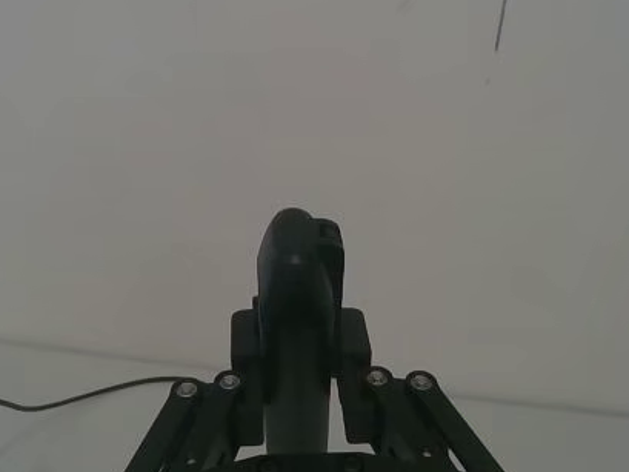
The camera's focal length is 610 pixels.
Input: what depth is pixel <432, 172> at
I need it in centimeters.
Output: ~54.7cm
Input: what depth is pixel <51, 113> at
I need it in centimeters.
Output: ~63.0cm
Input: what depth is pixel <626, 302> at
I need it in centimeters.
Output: ~54.6cm
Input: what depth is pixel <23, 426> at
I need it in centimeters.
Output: ~58.6cm
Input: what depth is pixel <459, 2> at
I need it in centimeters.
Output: ~49.6cm
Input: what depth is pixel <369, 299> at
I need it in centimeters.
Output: ~61.1cm
